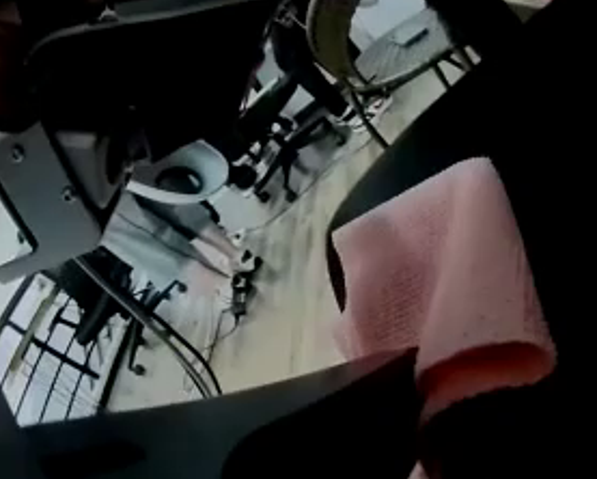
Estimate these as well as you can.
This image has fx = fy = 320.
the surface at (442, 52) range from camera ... 54.8 centimeters
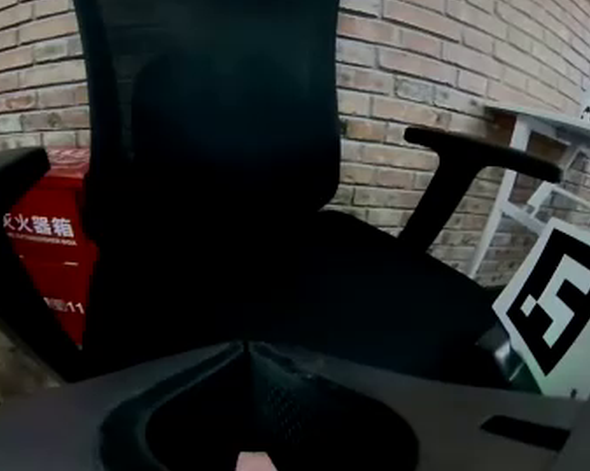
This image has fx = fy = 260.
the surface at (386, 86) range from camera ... 60.3 centimeters
